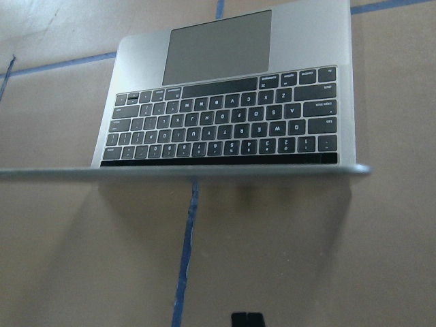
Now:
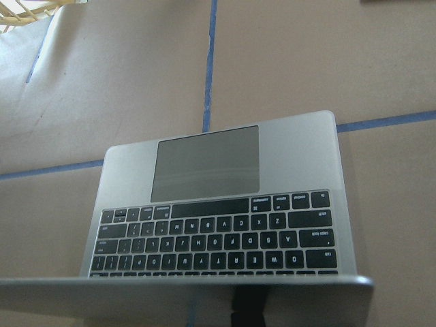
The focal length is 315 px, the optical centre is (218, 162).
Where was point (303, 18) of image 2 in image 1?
out of view
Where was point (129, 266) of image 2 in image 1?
[141, 140]
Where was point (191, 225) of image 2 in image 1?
[201, 103]
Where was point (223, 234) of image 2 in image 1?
[230, 109]
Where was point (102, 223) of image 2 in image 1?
[116, 106]
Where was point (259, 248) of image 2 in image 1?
[264, 120]
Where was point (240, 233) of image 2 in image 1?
[247, 107]
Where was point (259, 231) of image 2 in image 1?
[265, 105]
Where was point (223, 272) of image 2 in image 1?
[229, 141]
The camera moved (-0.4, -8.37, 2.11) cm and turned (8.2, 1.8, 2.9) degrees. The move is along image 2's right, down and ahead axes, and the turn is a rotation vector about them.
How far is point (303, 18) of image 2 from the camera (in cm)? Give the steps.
Same point in image 1: out of view, so can't triangulate
Depth by eye: about 43.2 cm
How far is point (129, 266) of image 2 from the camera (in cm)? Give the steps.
Same point in image 1: (141, 140)
Lens distortion: small
With the camera's turn undone = (141, 140) rotated by (-8.2, -1.8, -2.9) degrees = (130, 189)
Disparity in y = 189 - 266 = -77 px
Pixels from centre = 189 - 162 = 27 px
Depth = (focal length * move down - pixels from centre * move ahead) / disparity = (315 * (-8.37) - 27 * 2.11) / (-77) = (-2636.55 - 56.97) / (-77) = -2693.52 / (-77) = 35.0 cm
